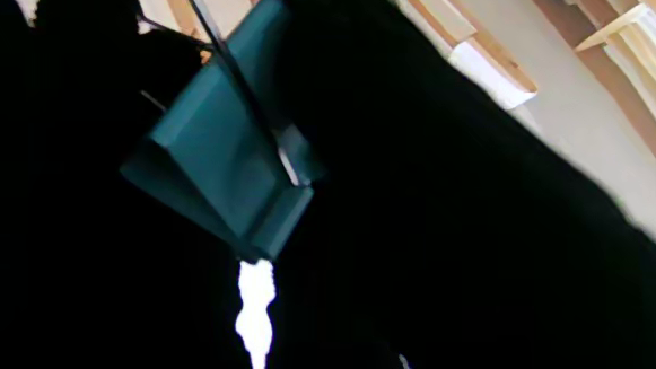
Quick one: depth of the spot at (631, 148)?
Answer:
40.8 cm
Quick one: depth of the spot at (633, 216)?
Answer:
38.2 cm
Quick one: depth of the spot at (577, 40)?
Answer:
43.5 cm
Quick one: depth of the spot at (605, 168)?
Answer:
39.0 cm
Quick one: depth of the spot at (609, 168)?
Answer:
39.1 cm
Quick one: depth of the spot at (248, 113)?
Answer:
9.4 cm
